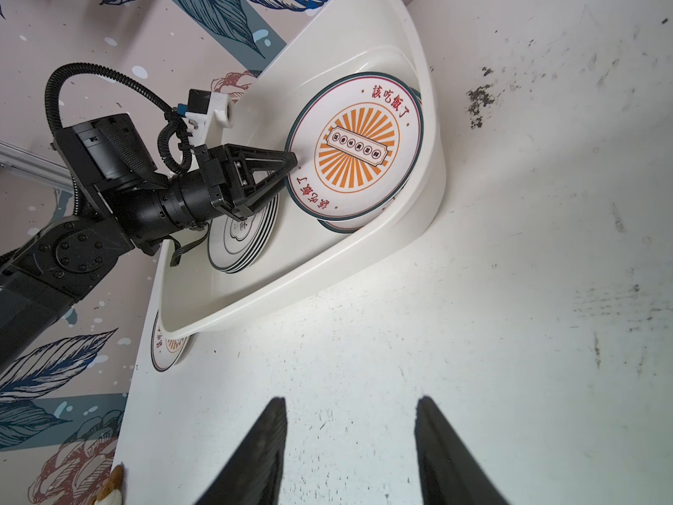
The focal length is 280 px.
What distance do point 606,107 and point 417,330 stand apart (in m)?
0.22

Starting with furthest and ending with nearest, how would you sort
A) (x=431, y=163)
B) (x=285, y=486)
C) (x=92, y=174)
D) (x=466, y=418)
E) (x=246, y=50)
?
(x=246, y=50) > (x=285, y=486) > (x=92, y=174) > (x=466, y=418) > (x=431, y=163)

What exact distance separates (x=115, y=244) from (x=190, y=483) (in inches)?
13.67

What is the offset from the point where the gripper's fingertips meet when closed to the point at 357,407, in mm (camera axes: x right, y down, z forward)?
(18, 94, 186)

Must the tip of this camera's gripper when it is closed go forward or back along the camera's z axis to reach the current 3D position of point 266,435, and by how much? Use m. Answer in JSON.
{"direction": "back", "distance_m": 0.018}

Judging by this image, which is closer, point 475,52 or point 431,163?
point 431,163

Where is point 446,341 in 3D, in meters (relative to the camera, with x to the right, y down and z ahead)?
(0.095, 0.071, 0.241)

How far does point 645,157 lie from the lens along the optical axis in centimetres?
18.4

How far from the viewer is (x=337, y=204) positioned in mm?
336

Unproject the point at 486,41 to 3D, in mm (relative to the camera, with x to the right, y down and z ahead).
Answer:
(160, -210, 290)

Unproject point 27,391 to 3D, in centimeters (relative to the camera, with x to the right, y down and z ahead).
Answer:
(-62.9, 26.4, 61.4)

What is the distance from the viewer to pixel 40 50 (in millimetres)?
483

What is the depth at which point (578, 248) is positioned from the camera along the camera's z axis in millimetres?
196

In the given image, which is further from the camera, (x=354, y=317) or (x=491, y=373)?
(x=354, y=317)

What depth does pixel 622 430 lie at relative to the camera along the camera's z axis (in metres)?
0.16

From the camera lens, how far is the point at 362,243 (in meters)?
0.22

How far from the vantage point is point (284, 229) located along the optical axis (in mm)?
434

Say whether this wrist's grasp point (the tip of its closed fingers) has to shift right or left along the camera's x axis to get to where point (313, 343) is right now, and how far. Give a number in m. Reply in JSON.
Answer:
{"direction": "left", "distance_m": 0.029}

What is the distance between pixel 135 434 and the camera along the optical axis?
0.59 meters

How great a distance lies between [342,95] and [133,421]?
71.1 centimetres

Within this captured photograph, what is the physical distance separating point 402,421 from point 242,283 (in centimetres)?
32.1

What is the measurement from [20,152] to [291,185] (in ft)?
2.36

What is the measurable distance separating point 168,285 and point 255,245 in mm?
164

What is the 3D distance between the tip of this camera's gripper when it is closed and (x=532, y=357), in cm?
17.4

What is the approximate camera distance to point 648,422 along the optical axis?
0.15 meters

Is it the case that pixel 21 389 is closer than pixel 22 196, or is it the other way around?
pixel 21 389

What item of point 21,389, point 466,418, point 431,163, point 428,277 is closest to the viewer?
point 431,163
